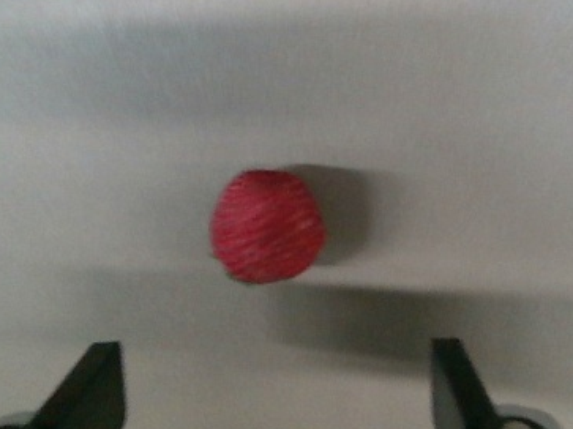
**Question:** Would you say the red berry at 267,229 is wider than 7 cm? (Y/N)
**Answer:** N

